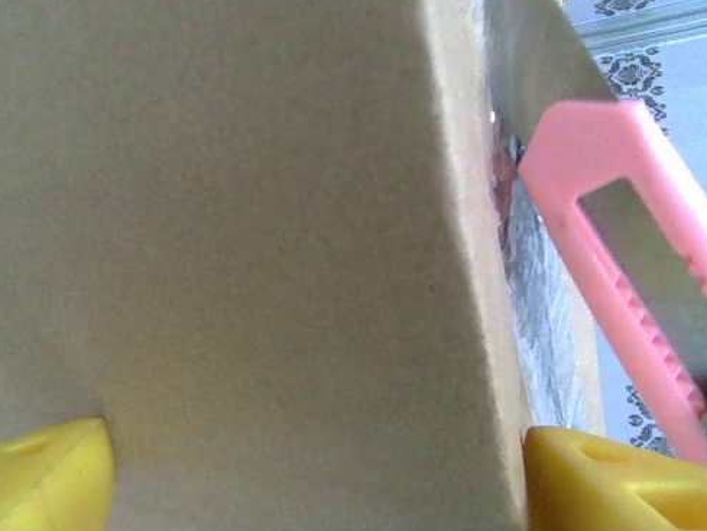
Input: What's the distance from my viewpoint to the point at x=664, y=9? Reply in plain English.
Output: The point at x=664, y=9 sits 75.5 cm from the camera.
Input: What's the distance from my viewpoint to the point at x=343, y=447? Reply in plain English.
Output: The point at x=343, y=447 sits 8.0 cm from the camera.
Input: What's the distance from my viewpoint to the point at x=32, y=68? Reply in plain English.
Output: The point at x=32, y=68 sits 6.4 cm from the camera.
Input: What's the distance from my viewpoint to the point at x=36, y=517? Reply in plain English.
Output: The point at x=36, y=517 sits 6.9 cm from the camera.
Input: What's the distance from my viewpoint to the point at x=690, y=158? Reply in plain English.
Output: The point at x=690, y=158 sits 73.6 cm from the camera.
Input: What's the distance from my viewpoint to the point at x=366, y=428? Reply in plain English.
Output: The point at x=366, y=428 sits 7.7 cm from the camera.
